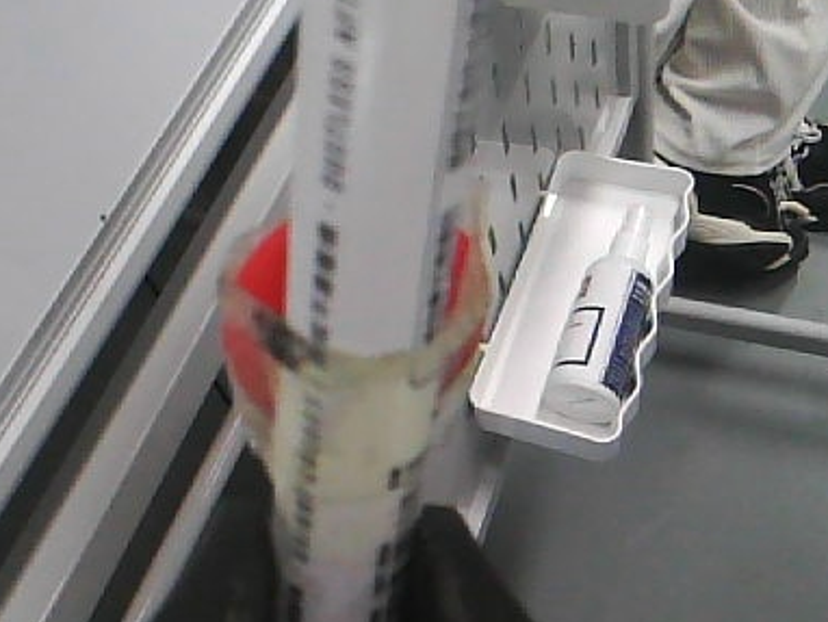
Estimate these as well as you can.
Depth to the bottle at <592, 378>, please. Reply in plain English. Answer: Along the camera's viewing axis, the bottle at <592, 378> is 579 mm out.
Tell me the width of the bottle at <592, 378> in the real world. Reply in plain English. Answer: From the image, the width of the bottle at <592, 378> is estimated at 44 mm.
